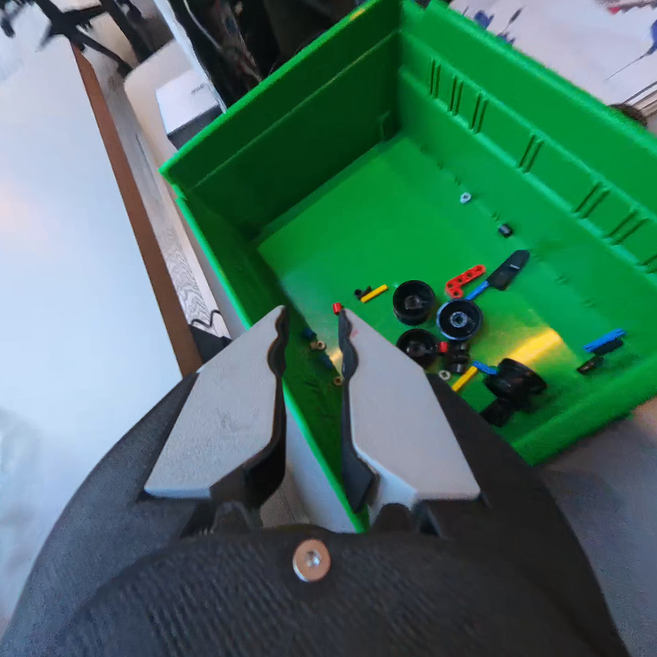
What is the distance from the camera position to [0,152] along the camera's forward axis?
34.8cm

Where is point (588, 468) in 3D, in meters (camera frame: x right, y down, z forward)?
(0.168, 0.092, 0.208)

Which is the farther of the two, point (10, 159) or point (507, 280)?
point (10, 159)

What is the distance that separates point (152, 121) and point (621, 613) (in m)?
0.620

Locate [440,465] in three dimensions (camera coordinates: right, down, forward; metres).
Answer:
(0.024, 0.030, 0.068)

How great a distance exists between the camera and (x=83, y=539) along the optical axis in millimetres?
52

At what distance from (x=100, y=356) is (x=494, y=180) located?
0.325 m

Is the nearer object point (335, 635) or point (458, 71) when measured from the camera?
point (335, 635)

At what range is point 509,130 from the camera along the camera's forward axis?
0.693ft

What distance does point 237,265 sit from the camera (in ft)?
0.741

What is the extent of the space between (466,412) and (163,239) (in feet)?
4.635

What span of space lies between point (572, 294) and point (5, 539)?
1.450ft

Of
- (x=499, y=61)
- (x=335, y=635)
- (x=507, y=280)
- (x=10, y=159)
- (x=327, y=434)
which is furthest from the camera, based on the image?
(x=10, y=159)

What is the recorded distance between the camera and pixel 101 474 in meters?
0.063

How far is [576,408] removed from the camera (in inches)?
6.85

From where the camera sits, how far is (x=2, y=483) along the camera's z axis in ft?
0.723

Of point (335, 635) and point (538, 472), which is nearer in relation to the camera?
point (335, 635)

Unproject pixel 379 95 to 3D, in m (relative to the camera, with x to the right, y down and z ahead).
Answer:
(0.042, -0.195, 0.275)

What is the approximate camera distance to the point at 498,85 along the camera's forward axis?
0.662 feet

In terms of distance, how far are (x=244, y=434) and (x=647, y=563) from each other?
0.264 meters

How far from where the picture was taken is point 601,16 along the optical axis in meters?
0.267

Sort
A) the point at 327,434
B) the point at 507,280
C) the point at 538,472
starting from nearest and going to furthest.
the point at 327,434 < the point at 538,472 < the point at 507,280

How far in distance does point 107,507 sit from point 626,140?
0.806ft
